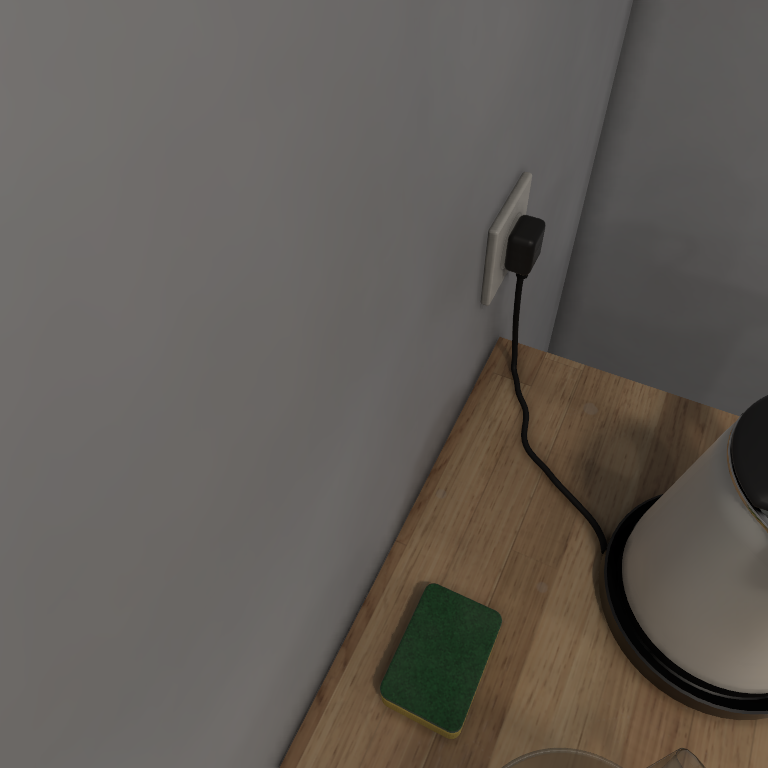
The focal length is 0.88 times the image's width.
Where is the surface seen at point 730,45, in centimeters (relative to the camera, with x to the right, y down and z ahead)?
(40.4, -39.4, 79.5)

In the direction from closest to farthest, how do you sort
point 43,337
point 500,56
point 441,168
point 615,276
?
point 43,337, point 441,168, point 500,56, point 615,276

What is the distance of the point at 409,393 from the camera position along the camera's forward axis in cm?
48.4

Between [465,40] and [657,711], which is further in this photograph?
[657,711]

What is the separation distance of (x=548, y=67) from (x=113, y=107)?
18.06 inches

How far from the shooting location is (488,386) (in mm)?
702

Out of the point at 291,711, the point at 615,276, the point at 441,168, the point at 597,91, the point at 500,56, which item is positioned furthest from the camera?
the point at 615,276

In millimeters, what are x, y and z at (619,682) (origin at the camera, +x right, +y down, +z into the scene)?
(182, 231, 528)

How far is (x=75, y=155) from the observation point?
0.496ft

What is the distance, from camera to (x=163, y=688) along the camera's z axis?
0.284m

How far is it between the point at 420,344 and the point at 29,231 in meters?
0.335

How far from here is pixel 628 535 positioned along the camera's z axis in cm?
58.5

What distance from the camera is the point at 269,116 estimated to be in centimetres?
21.4

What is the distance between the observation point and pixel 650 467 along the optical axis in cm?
63.9

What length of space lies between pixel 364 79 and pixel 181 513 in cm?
17.8

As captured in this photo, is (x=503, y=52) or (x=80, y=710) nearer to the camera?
(x=80, y=710)

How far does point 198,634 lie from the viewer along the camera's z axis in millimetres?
297

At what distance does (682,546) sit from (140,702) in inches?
13.62

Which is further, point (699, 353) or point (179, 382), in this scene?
point (699, 353)

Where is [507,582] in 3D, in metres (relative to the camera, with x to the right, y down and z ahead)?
(0.105, 0.168, 0.578)

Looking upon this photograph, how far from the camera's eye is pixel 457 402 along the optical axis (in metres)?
0.660

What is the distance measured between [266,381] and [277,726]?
11.96 inches

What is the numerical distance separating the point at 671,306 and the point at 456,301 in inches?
28.60
